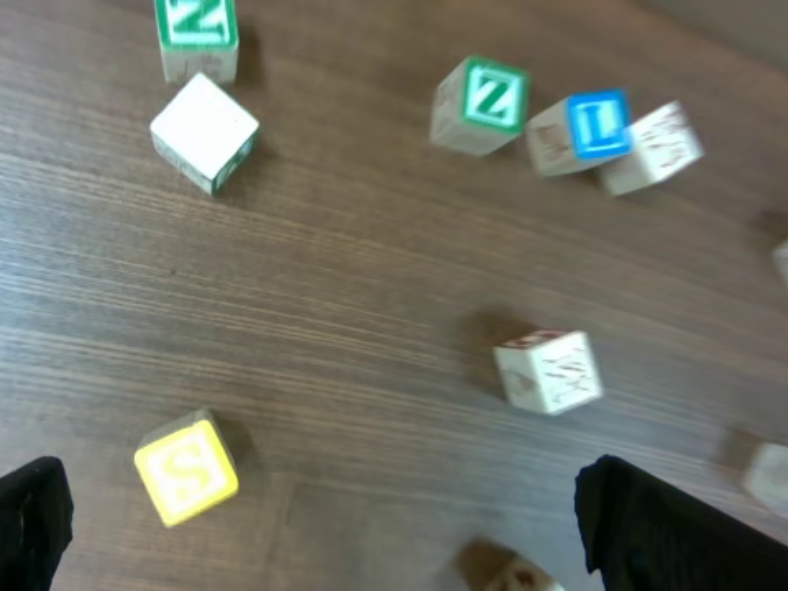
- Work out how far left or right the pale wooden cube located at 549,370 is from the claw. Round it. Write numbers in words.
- right by nine centimetres
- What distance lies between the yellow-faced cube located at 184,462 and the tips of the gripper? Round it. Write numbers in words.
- twelve centimetres
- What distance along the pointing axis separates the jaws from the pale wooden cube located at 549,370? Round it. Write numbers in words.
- twelve centimetres
